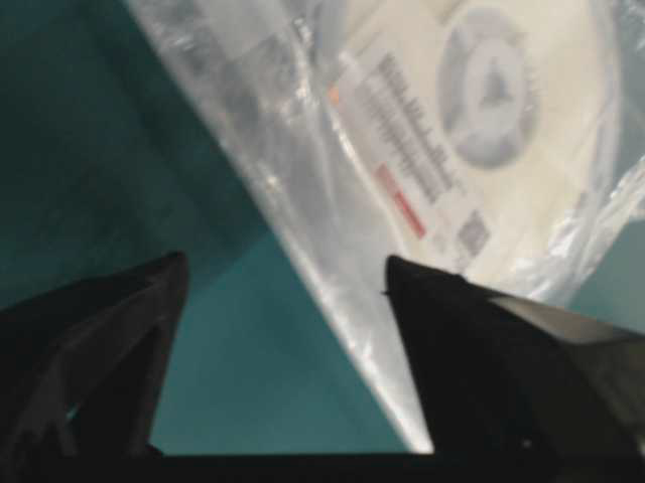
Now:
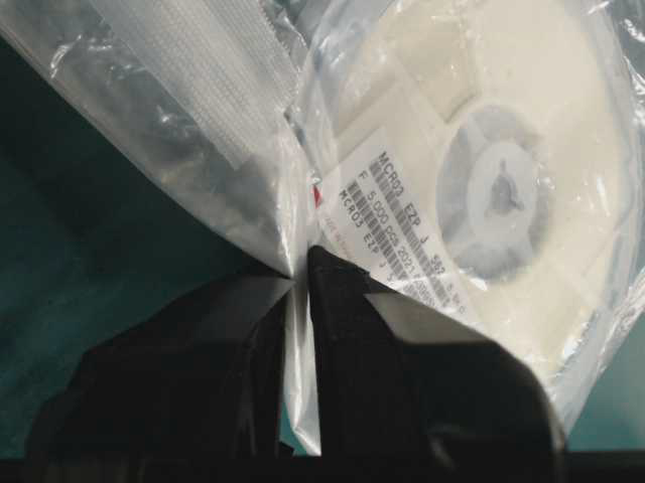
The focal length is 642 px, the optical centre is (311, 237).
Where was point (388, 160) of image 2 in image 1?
[394, 59]
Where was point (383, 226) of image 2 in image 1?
[392, 119]
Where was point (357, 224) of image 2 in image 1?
[370, 117]
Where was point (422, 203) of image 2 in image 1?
[425, 97]
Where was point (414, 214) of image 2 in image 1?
[418, 108]
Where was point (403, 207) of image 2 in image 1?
[409, 101]
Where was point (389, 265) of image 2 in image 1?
[398, 153]
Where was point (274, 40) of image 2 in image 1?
out of view
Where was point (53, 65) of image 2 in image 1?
out of view
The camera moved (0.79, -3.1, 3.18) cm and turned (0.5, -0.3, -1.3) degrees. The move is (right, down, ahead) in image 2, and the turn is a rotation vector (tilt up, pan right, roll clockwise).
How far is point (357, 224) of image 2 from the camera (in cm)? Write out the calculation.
Same point in image 1: (370, 117)
Lens distortion: small
With the camera's turn undone = (370, 117) rotated by (-0.5, 0.3, 1.3) degrees = (376, 124)
Disparity in y = 124 - 224 = -100 px
Pixels from centre = 124 - 237 = -113 px
Depth = (focal length * move down - pixels from centre * move ahead) / disparity = (642 * (-3.1) - (-113) * 3.18) / (-100) = (-1990.2 - (-359.34)) / (-100) = -1630.86 / (-100) = 16.3 cm
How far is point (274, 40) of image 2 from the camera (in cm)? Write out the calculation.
Same point in image 1: out of view, so can't triangulate
Depth by eye: about 15.6 cm
